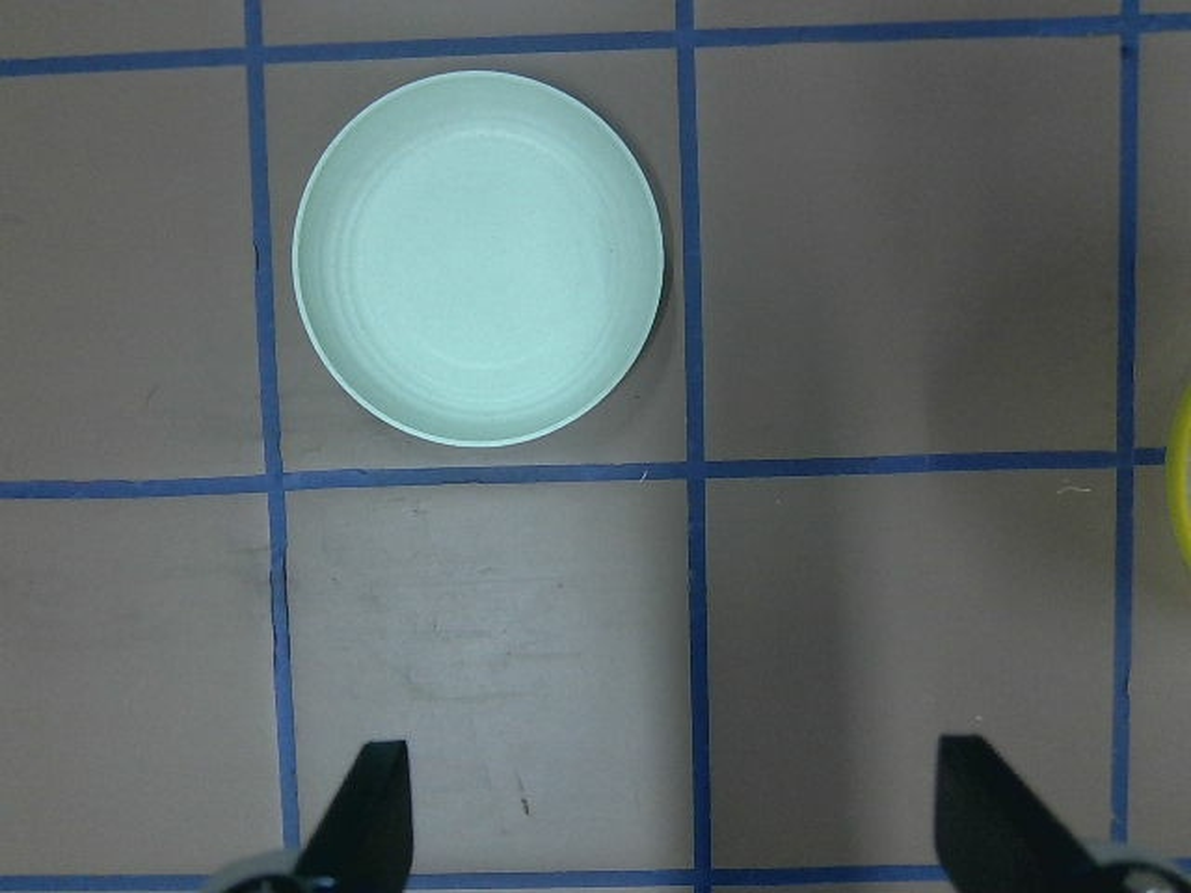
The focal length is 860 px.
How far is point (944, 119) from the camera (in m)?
0.48
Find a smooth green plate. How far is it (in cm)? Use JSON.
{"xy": [477, 237], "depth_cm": 48.4}
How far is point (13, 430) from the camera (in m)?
0.50
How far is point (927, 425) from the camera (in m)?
0.49
